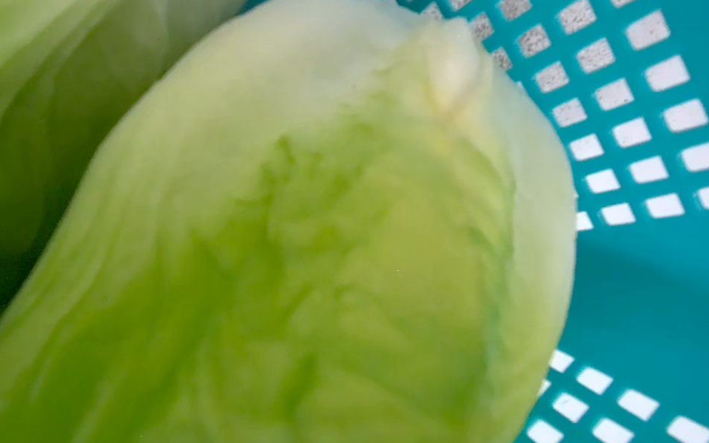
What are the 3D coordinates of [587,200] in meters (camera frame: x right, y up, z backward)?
(0.074, 0.006, -0.154)

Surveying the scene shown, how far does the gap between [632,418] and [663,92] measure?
79 mm

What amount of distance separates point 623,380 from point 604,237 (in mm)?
42

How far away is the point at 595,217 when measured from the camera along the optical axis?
156 millimetres

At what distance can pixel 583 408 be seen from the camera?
0.449 ft

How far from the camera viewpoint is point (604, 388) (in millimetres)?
137

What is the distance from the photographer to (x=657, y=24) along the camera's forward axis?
11.7cm

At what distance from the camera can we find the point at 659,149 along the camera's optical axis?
0.429 feet

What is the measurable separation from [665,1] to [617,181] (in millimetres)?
48

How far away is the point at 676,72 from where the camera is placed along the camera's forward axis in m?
0.119

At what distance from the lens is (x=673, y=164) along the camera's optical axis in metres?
0.130

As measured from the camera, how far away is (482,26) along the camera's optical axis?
5.85 inches

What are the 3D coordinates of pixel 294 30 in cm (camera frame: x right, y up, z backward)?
(-1.1, 3.3, -9.3)

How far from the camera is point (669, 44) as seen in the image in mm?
116

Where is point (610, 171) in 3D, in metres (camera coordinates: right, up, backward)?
(0.076, 0.014, -0.143)
